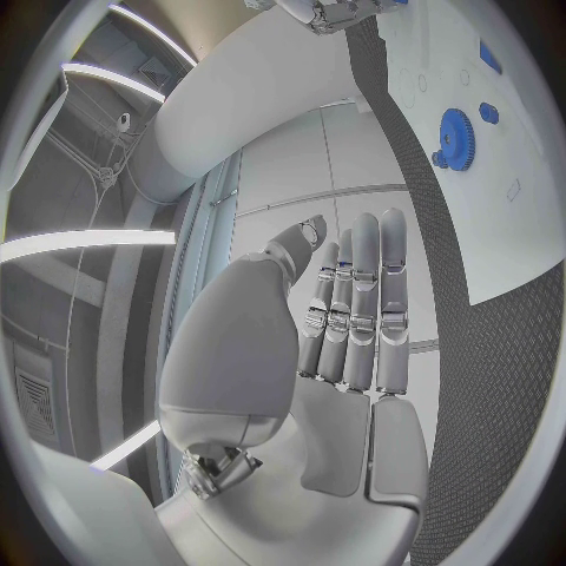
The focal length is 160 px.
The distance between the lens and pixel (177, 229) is 1.54 m.
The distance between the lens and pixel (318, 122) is 1.22 m.
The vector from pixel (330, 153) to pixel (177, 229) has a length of 1.68 m.
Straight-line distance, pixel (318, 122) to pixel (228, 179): 1.39 m.
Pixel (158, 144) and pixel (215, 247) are 1.11 m apart.
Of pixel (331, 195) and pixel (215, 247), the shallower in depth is pixel (331, 195).
